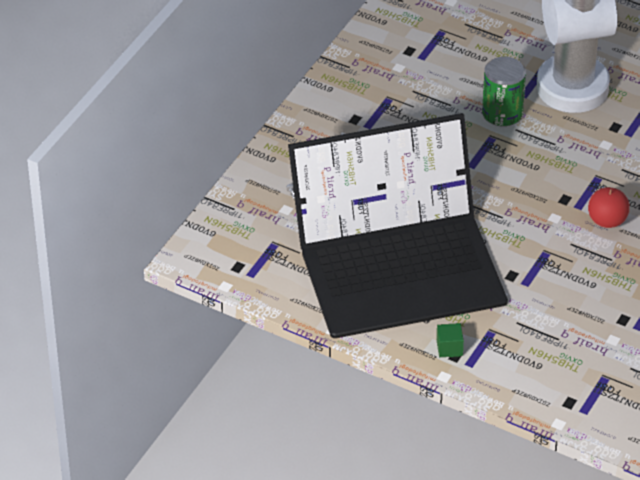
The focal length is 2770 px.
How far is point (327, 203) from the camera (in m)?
4.745
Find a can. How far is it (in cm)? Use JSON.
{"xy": [503, 91], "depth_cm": 492.2}
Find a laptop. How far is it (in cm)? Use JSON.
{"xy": [392, 226], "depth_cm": 478.5}
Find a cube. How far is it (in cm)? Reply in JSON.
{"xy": [449, 340], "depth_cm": 457.8}
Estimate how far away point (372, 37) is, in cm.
515.5
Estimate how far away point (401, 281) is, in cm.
470.8
